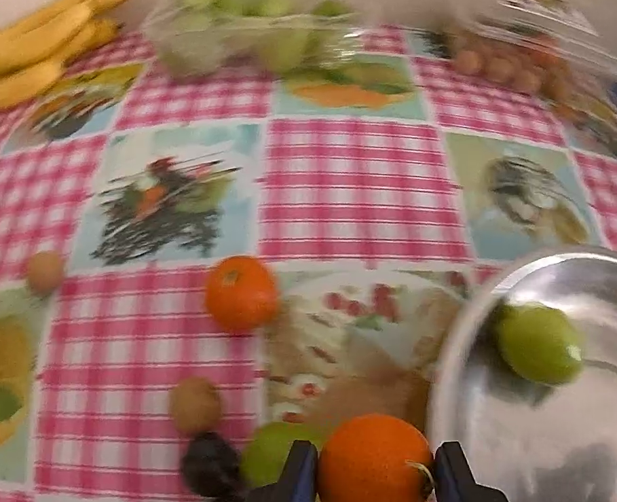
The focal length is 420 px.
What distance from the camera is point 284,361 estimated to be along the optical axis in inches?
7.94

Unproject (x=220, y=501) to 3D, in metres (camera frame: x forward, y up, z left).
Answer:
(0.146, -0.099, 0.039)

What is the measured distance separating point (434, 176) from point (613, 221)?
6.18 inches

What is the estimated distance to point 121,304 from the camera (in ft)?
0.715

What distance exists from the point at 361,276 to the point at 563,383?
0.125 meters

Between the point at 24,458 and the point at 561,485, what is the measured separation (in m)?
0.290

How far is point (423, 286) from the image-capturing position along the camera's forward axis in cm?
22.7

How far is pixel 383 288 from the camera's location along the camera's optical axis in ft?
0.741

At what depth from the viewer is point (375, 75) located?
0.352 m

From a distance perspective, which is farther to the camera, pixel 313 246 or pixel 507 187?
pixel 507 187

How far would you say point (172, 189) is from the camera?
0.869 feet

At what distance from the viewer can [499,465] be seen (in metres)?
0.169

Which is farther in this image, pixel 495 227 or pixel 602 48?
pixel 602 48

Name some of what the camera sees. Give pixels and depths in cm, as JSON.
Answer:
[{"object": "pink checked tablecloth", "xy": [358, 184], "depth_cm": 26.9}, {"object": "green fruit", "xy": [269, 456], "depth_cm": 14.8}, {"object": "large orange", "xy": [375, 474], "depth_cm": 9.7}, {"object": "brown kiwi", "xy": [195, 405], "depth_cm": 16.8}, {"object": "small tan fruit", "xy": [45, 270], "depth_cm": 21.0}, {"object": "dark plum", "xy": [210, 466], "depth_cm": 15.3}]

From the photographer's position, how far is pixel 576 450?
6.81 inches

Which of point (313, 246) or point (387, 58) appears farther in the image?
point (387, 58)

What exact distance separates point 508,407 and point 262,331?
0.442ft

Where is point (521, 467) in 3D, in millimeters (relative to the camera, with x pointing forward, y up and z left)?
(169, -106, -106)
